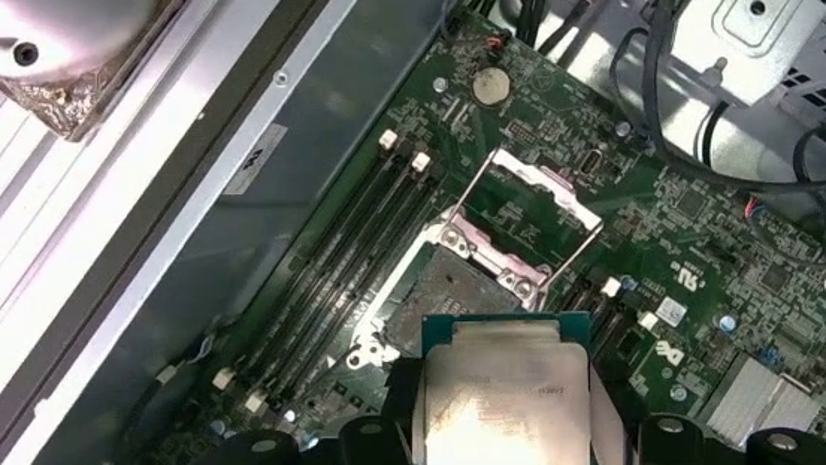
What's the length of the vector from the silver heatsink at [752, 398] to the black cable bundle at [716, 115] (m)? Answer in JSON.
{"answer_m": 0.146}
